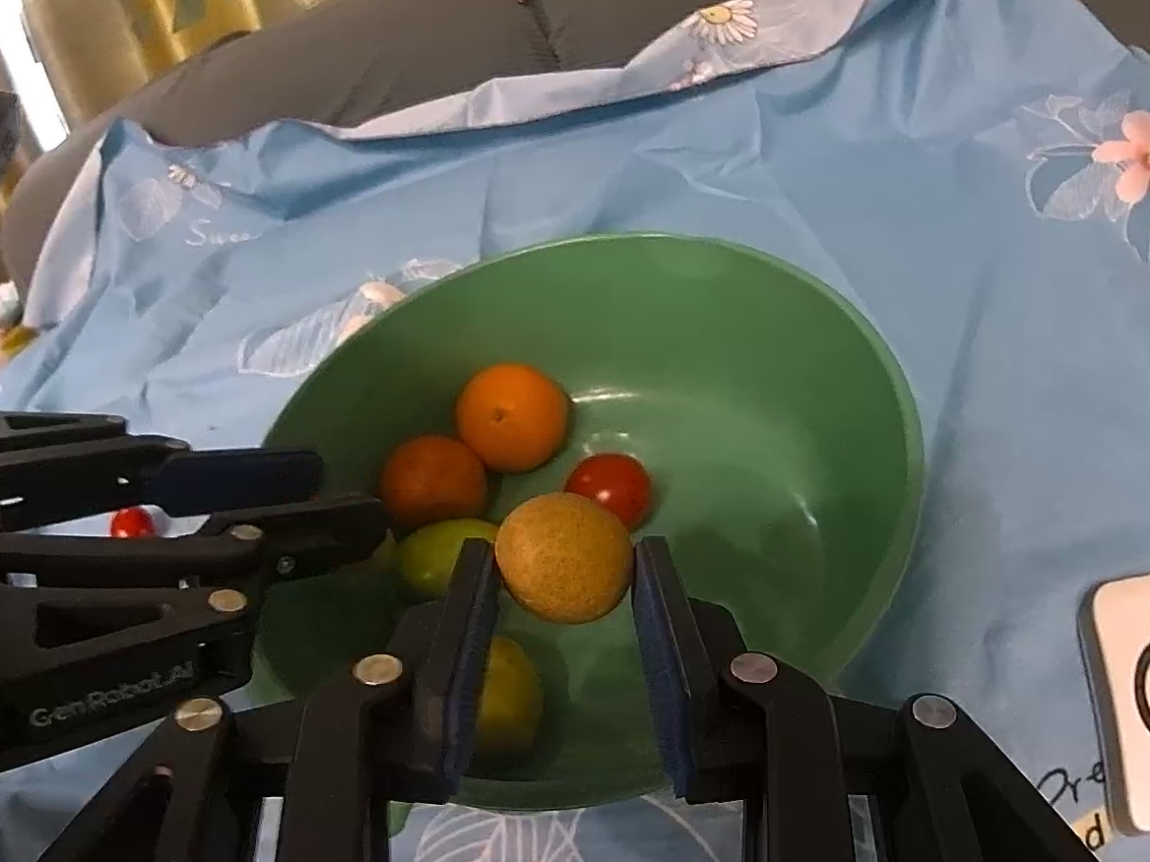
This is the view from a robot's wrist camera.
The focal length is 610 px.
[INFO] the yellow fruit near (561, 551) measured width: 2.7 cm
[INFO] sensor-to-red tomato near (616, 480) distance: 21.4 cm
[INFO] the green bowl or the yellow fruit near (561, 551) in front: the yellow fruit
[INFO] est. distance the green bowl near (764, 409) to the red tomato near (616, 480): 6.3 cm
